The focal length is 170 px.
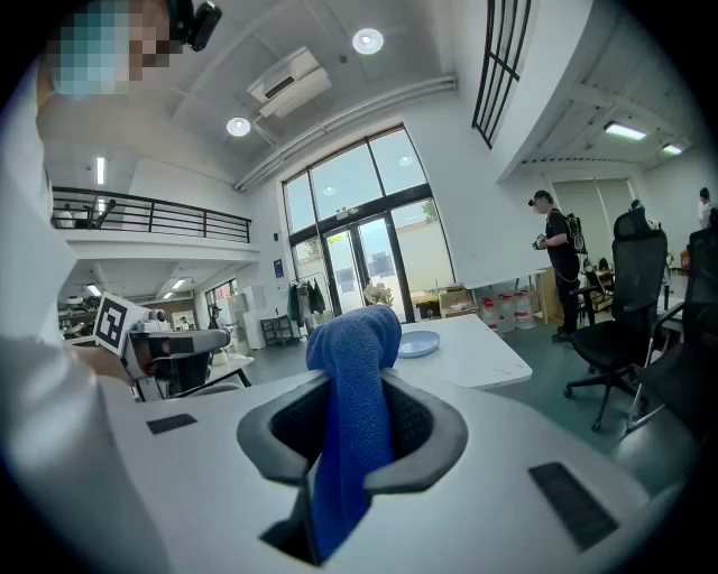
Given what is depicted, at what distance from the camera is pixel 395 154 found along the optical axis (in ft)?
10.019

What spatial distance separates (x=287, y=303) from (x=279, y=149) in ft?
12.070

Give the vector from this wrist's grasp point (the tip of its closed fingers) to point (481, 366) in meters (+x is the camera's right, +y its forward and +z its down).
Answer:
(0.375, 0.301, 0.190)

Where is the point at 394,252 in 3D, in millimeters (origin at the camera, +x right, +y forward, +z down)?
(707, 3186, -608)

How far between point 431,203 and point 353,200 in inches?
63.21

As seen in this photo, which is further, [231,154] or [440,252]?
[231,154]

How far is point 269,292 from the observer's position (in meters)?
4.022

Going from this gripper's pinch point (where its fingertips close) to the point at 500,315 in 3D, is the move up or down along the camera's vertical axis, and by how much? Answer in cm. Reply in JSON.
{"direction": "down", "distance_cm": 35.7}

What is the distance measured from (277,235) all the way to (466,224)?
4.008 metres

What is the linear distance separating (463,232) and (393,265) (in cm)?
139.3

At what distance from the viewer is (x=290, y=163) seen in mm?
3650

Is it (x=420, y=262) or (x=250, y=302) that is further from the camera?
(x=250, y=302)

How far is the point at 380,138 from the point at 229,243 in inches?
171.56

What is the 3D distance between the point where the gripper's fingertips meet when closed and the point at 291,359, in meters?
3.198

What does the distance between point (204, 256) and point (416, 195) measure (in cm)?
468.6

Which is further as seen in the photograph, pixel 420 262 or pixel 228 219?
pixel 228 219

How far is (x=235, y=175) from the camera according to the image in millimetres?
3737

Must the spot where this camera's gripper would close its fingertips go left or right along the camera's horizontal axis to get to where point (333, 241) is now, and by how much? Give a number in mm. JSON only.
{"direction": "left", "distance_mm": 519}

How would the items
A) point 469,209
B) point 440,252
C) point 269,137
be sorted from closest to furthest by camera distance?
point 469,209
point 440,252
point 269,137

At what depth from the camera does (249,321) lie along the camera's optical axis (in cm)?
376.7

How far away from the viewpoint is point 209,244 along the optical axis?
3.072m

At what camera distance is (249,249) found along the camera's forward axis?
3930 mm

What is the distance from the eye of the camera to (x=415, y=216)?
3050 millimetres

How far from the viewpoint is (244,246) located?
3801 mm

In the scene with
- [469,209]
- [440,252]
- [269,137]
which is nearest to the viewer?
[469,209]

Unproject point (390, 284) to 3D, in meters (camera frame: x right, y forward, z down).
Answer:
(0.650, 3.256, -0.002)

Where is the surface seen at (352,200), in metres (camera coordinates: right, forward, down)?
(-0.104, 3.453, -1.833)
